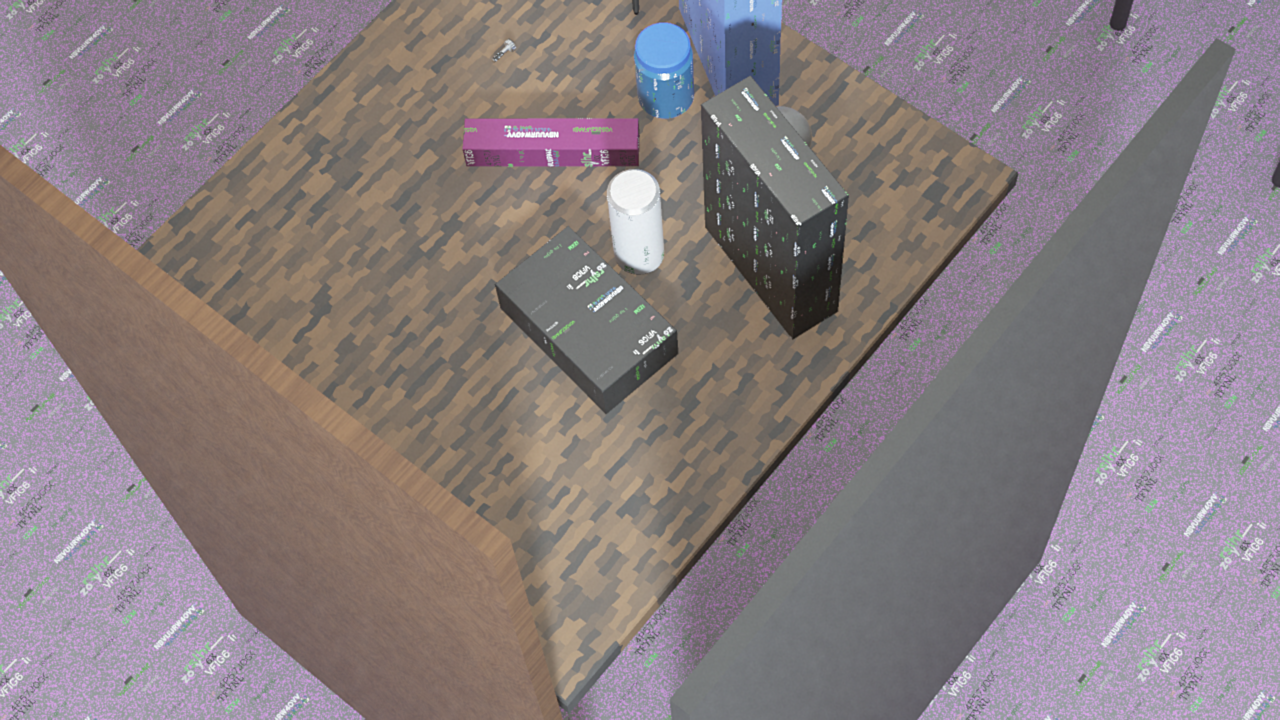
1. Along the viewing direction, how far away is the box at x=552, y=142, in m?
2.17 meters
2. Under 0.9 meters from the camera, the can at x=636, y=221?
nope
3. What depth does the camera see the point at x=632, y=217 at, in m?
2.02 meters
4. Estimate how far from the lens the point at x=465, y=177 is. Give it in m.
2.20 meters
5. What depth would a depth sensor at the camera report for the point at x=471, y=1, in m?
2.30 meters
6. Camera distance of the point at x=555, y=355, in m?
2.07 meters
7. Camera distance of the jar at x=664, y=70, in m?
2.13 meters
